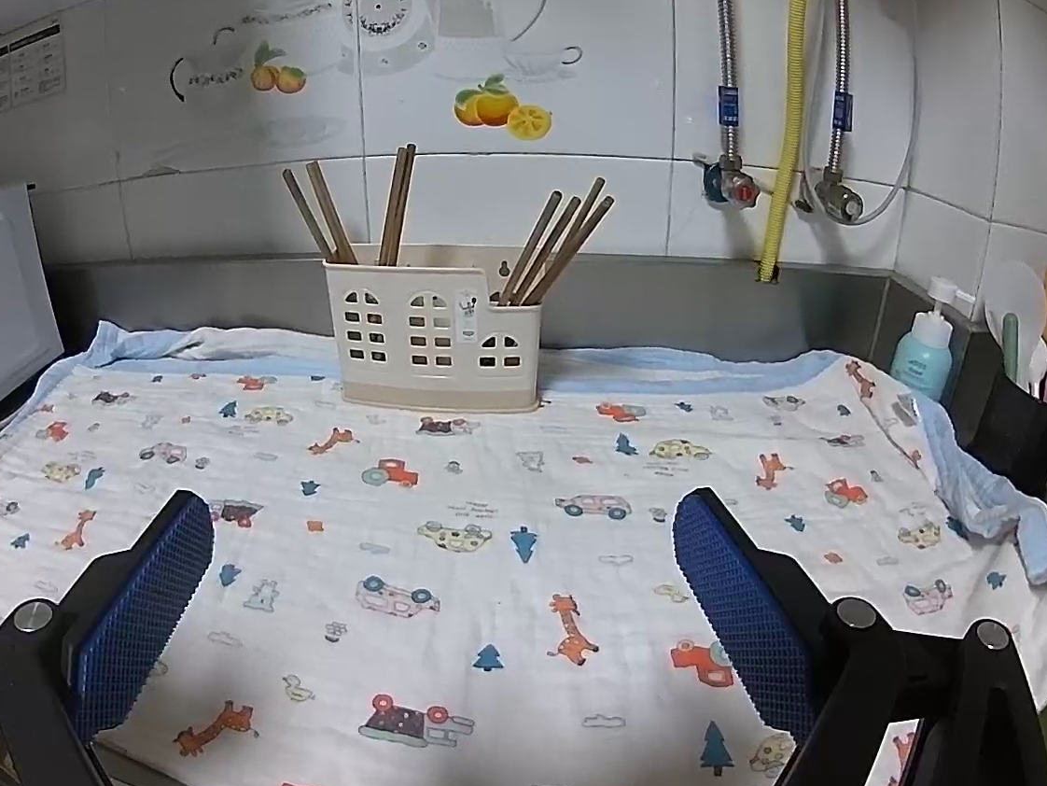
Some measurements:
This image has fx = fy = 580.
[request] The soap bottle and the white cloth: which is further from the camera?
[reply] soap bottle
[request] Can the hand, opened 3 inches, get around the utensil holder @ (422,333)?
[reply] nope
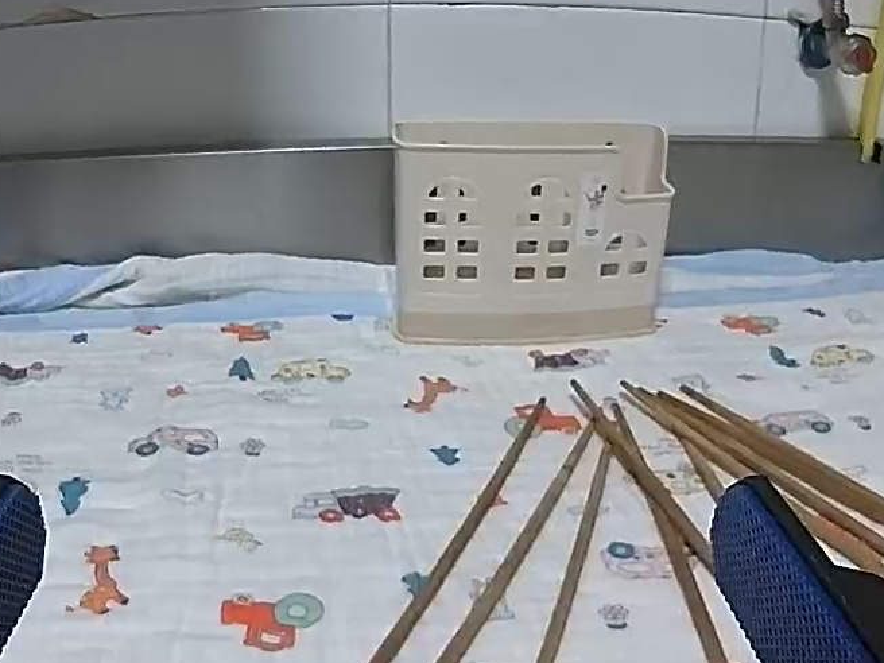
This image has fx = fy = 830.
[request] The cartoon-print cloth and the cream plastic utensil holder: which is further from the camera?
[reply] cream plastic utensil holder
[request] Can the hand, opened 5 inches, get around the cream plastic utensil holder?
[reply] nope
